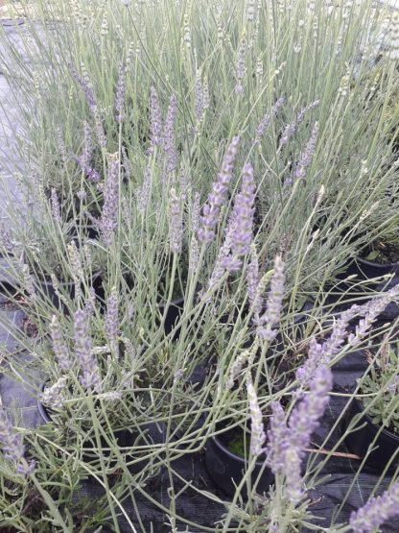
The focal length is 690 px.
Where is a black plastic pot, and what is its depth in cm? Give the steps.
Location: (233, 469)
Endpoints: (206, 454), (268, 488)
Apparent size = √((268 − 206)² + (488 − 454)²) = 71 px
True size ≈ 13.0 cm
Depth = focal length × true size ÷ apparent size = 690 × 13.0 ÷ 71 = 126.3 cm
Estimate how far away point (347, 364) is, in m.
1.67
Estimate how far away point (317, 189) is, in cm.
166.0
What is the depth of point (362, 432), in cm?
139.4
